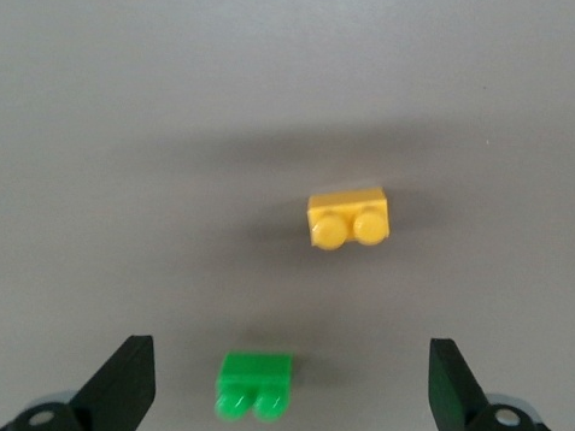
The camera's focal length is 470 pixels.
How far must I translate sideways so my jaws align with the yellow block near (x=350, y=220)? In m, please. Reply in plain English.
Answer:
For the fingers to line up with the yellow block near (x=350, y=220), the hand should shift 0.031 m to the right.
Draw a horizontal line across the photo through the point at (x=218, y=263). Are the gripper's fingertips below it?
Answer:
Yes.
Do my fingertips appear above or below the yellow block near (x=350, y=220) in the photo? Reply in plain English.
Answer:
In the photo, the fingertips are below the yellow block near (x=350, y=220).
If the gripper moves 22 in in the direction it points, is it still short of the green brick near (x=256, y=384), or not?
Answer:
No
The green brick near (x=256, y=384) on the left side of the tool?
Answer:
Yes
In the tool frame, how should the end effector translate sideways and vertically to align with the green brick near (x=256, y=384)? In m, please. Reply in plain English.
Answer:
To center the green brick near (x=256, y=384) on the tool axis, the gripper moves 0.049 m to the left and 0.145 m down.
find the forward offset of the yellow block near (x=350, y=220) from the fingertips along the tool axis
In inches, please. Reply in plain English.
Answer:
Projected onto the approach axis, the distance from the fingertips to the yellow block near (x=350, y=220) comes to 8.2 in.
